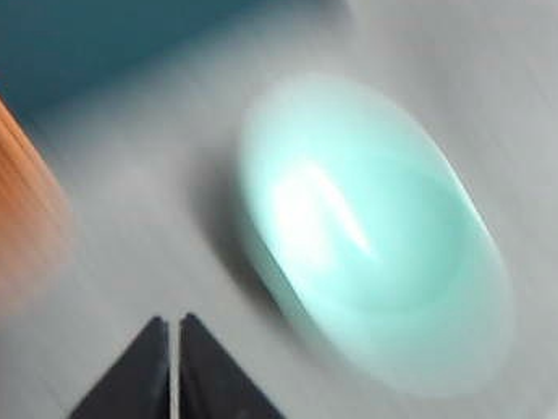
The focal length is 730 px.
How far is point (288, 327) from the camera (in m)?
0.385
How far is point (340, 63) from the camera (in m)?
0.502
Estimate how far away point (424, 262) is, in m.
0.404
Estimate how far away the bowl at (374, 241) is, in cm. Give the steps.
Real size ≈ 20.4 cm
Edge pixels: (273, 94), (464, 392)
Size in the image = √((464 - 273)² + (392 - 94)²) = 354 px
Distance from the camera = focal length · real size / size in the image = 730 · 20.4 / 354 = 42.1 cm
